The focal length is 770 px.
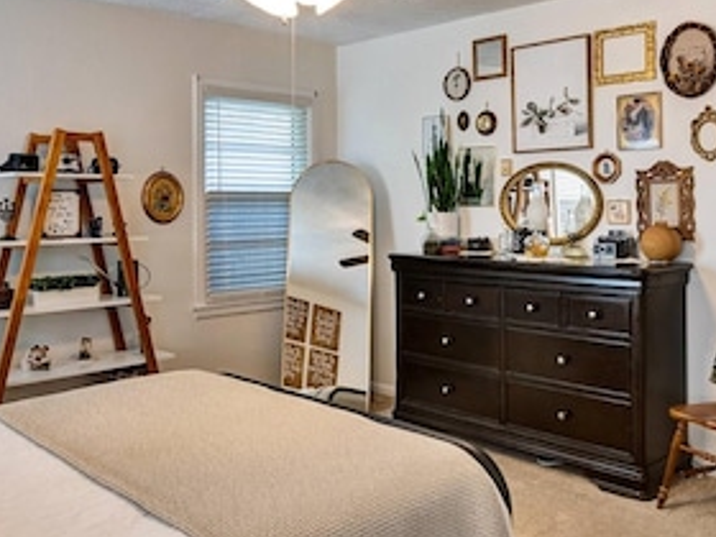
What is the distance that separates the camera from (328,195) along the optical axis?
4.88 m

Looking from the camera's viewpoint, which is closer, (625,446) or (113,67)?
(625,446)

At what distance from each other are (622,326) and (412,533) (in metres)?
1.89

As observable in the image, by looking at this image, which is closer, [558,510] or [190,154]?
[558,510]

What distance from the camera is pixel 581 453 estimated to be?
351cm

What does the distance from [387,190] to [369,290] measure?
0.68 m

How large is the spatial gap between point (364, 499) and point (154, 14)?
3.41 metres

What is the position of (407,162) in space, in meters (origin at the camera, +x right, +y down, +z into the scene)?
(0.33, -0.68, 4.85)

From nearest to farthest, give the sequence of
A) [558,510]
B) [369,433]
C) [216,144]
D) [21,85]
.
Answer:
[369,433] < [558,510] < [21,85] < [216,144]

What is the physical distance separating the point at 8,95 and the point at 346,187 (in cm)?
193

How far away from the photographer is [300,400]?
263 cm

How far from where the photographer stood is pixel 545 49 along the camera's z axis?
4.03m

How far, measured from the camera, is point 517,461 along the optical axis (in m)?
3.79

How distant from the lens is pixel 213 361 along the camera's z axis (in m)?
4.69

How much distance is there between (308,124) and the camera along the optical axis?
511 cm

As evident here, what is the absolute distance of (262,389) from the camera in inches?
110

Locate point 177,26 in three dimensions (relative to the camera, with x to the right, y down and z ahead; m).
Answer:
(-1.02, -1.39, 4.42)

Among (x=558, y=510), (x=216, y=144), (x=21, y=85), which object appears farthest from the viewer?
(x=216, y=144)

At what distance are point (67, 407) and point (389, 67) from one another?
3063mm

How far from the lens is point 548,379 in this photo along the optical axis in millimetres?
3640

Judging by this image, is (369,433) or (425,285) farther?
(425,285)

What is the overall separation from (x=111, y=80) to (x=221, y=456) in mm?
2793

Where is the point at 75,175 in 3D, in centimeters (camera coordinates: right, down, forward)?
(-137, -47, 391)
